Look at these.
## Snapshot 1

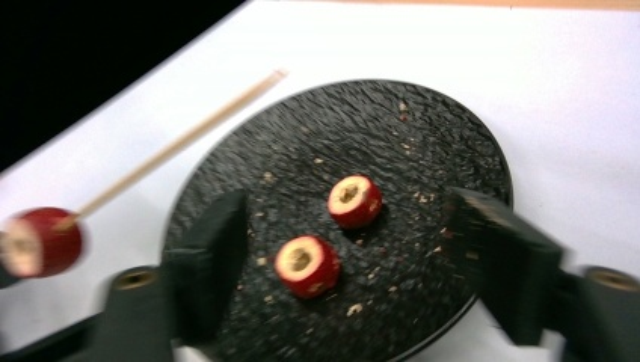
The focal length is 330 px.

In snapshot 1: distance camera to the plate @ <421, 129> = 0.210m.
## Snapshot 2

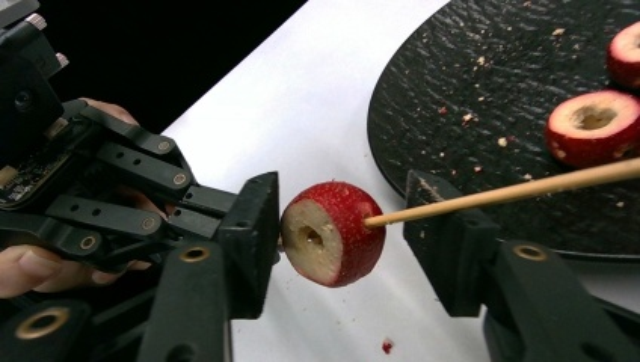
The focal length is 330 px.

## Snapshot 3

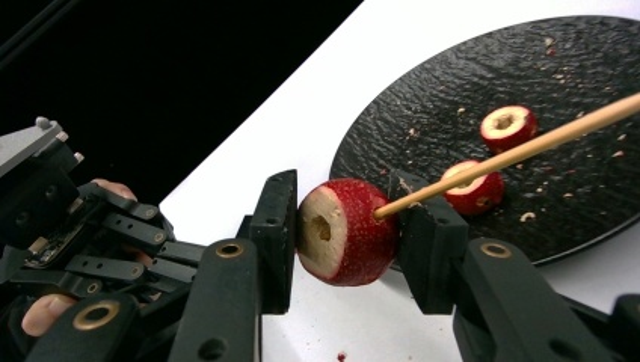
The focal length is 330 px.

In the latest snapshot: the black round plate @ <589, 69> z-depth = 0.190m.
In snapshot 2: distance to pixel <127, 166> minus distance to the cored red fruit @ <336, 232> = 0.054m.
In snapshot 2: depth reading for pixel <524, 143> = 0.149m.
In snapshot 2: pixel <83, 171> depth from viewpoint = 0.145m.
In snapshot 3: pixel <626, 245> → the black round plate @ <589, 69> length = 0.109m.
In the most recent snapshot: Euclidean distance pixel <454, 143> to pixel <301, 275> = 0.145m.
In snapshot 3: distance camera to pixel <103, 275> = 0.171m.
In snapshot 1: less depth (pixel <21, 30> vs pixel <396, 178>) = Pixel <396, 178>.
